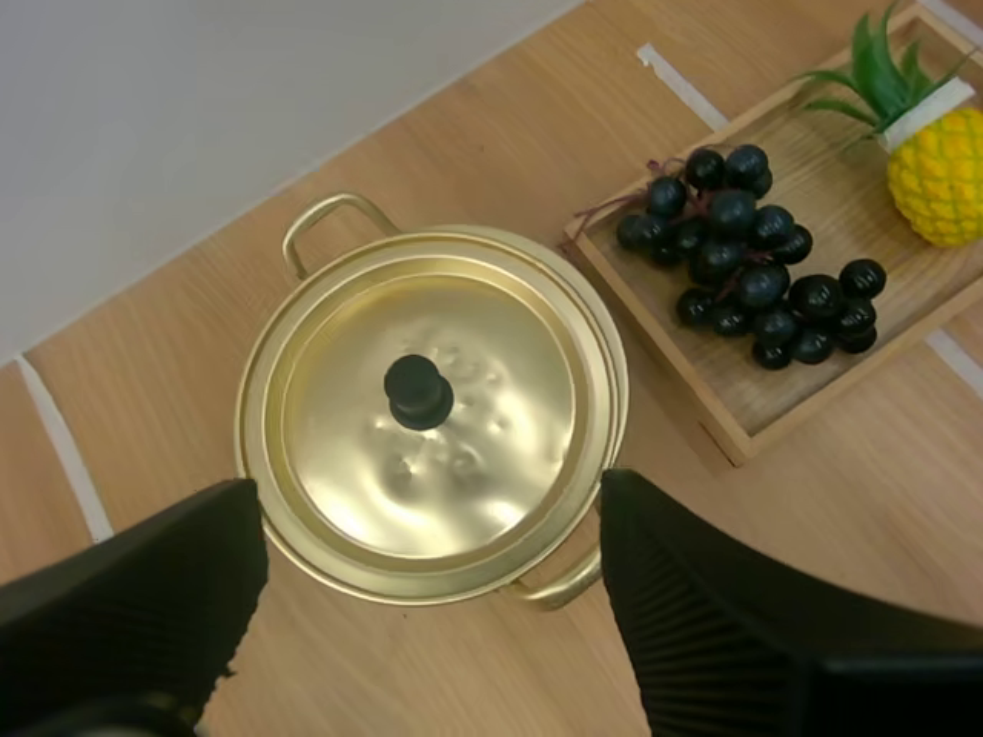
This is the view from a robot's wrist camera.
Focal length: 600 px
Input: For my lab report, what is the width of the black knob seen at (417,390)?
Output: 0.025m
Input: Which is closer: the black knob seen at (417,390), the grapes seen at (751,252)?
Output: The black knob
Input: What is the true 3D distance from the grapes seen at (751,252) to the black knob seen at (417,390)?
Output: 0.184m
